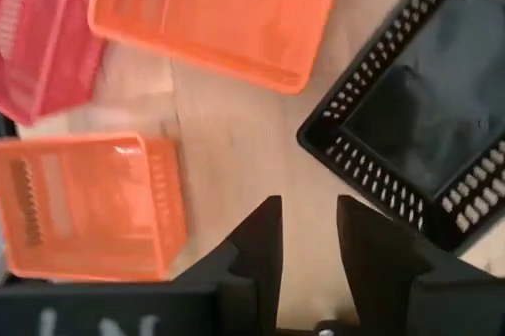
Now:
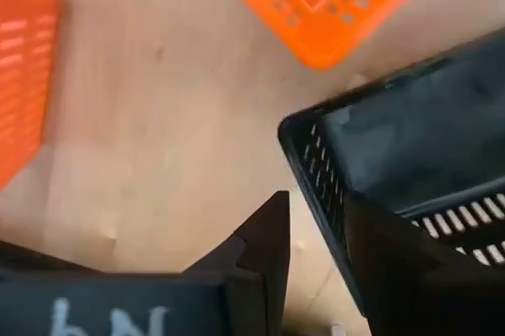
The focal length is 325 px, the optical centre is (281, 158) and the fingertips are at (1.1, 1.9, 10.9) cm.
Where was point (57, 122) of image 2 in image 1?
[193, 220]
